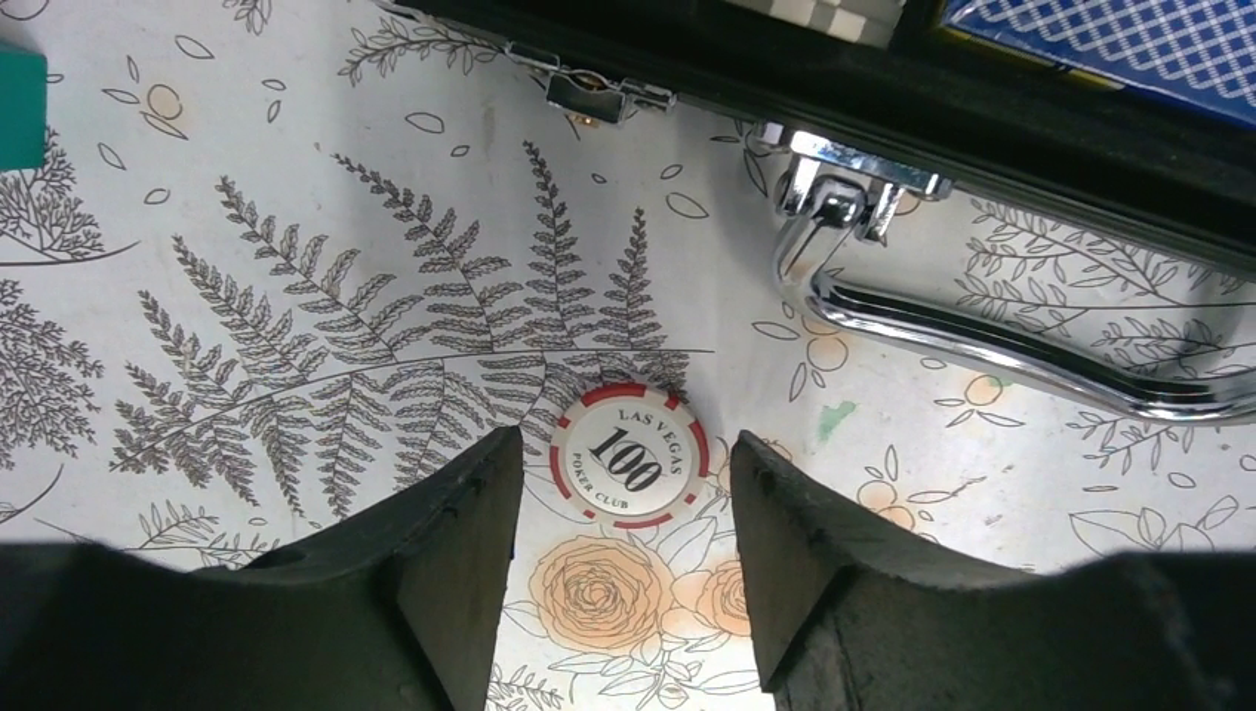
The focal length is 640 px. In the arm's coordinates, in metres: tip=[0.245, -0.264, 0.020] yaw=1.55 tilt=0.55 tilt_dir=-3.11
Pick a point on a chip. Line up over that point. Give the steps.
Chip: pixel (630, 458)
Spot straight below the gripper: (623, 422)
Gap right in the picture: about 0.001 m
Gap up in the picture: about -0.010 m
Picture right, in the arm's axes = (cos(yaw), sin(yaw)) = (cos(1.55), sin(1.55)) = (0.021, 1.000)
Picture up, in the arm's axes = (-sin(yaw), cos(yaw)) = (-1.000, 0.021)
Move = gap right * picture right + gap up * picture up = 0.001 * (0.021, 1.000) + (-0.010) * (-1.000, 0.021) = (0.010, 0.001) m
Target = tip + move = (0.245, -0.264) + (0.010, 0.001) = (0.255, -0.263) m
Length of the move = sqrt(0.010^2 + 0.001^2) = 0.010 m
Lined up before the move (within 0.02 m)? 0.010 < 0.02, so yes
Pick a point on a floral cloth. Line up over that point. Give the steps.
Floral cloth: pixel (342, 259)
Spot straight below the gripper: (623, 422)
Gap right in the picture: about -0.067 m
Gap up in the picture: about 0.041 m
Picture right, in the arm's axes = (cos(yaw), sin(yaw)) = (cos(1.55), sin(1.55)) = (0.021, 1.000)
Picture up, in the arm's axes = (-sin(yaw), cos(yaw)) = (-1.000, 0.021)
Move = gap right * picture right + gap up * picture up = -0.067 * (0.021, 1.000) + 0.041 * (-1.000, 0.021) = (-0.042, -0.066) m
Target = tip + move = (0.245, -0.264) + (-0.042, -0.066) = (0.203, -0.330) m
Length of the move = sqrt((-0.042)^2 + (-0.066)^2) = 0.078 m
Lined up before the move (within 0.02 m)? 0.078 >= 0.02, so no
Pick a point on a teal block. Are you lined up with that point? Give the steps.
Teal block: pixel (33, 102)
Spot straight below the gripper: (623, 422)
Gap right in the picture: about -0.131 m
Gap up in the picture: about 0.074 m
Picture right, in the arm's axes = (cos(yaw), sin(yaw)) = (cos(1.55), sin(1.55)) = (0.021, 1.000)
Picture up, in the arm's axes = (-sin(yaw), cos(yaw)) = (-1.000, 0.021)
Move = gap right * picture right + gap up * picture up = -0.131 * (0.021, 1.000) + 0.074 * (-1.000, 0.021) = (-0.077, -0.129) m
Target = tip + move = (0.245, -0.264) + (-0.077, -0.129) = (0.168, -0.393) m
Length of the move = sqrt((-0.077)^2 + (-0.129)^2) = 0.150 m
Lined up (within 0.02 m)? 0.150 >= 0.02, so no
